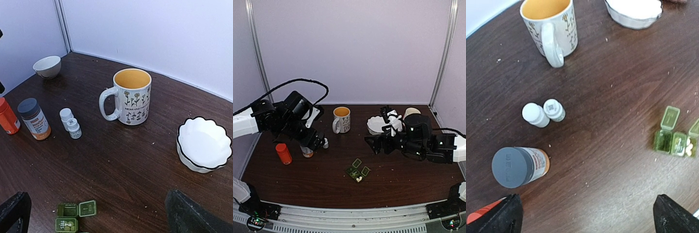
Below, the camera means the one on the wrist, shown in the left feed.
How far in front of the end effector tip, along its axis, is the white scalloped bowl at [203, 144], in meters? 0.213 m more.
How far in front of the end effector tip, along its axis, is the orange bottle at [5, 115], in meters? 0.307 m more.
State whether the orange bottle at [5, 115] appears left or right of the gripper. Going by the photo, left.
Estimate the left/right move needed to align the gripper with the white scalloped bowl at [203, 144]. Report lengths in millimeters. 255 mm to the right, approximately.
